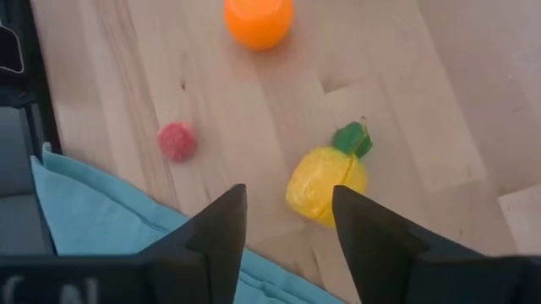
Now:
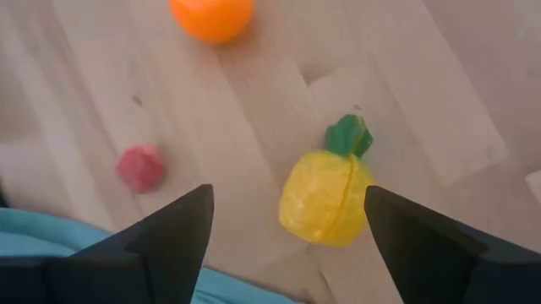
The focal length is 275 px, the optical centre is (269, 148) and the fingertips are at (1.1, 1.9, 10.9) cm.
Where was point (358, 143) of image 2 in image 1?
[359, 145]
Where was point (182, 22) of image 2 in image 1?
[231, 29]
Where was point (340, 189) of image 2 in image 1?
[339, 179]
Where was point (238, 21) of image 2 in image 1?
[277, 34]
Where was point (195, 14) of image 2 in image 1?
[244, 24]
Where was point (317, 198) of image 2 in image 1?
[319, 182]
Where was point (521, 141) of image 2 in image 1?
[499, 166]
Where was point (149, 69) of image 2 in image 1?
[195, 62]
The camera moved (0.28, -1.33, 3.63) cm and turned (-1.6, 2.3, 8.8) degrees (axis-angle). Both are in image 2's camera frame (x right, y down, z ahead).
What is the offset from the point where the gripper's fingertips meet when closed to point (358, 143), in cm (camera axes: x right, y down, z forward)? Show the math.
In image 1: (359, 145)
Lens distortion: small
With the camera's turn undone = (359, 145) rotated by (1.6, -2.3, -8.8) degrees = (345, 125)
Shift in y = 125 - 143 = -18 px
Pixels from centre = 125 - 148 = -23 px
Depth = (focal length × move down - pixels from centre × move ahead) / shift = (275 × (-1.33) - (-23) × 3.63) / (-18) = (-365.75 - (-83.49)) / (-18) = -282.26 / (-18) = 15.7 cm
Right of the camera = (x - centre x) × depth / focal length = (358 - 269) × 15.7 / 275 = 5.1 cm
Down from the camera = (y - centre y) × depth / focal length = (143 - 148) × 15.7 / 275 = -0.3 cm
From the fingertips = (right, down, depth) - fingertips = (5.1, -0.3, 15.7) - (1.1, 1.9, 10.9) = (4.0, -2.2, 4.8) cm
Between the fingers? no
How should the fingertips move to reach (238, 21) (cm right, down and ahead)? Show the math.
In image 1: (277, 34)
Lens distortion: small
With the camera's turn undone = (277, 34) rotated by (1.6, -2.3, -8.8) degrees = (248, 26)
Shift in x = 248 - 238 = 10 px
Pixels from centre = 248 - 269 = -21 px
Depth = (focal length × move right - pixels from centre × move ahead) / shift = (275 × 0.28 - (-21) × 3.63) / 10 = (77 - (-76.23)) / 10 = 153.23 / 10 = 15.3 cm
Right of the camera = (x - centre x) × depth / focal length = (238 - 269) × 15.3 / 275 = -1.7 cm
Down from the camera = (y - centre y) × depth / focal length = (21 - 148) × 15.3 / 275 = -7.1 cm
From the fingertips = (right, down, depth) - fingertips = (-1.7, -7.1, 15.3) - (1.1, 1.9, 10.9) = (-2.8, -9.0, 4.4) cm
Between the fingers? no
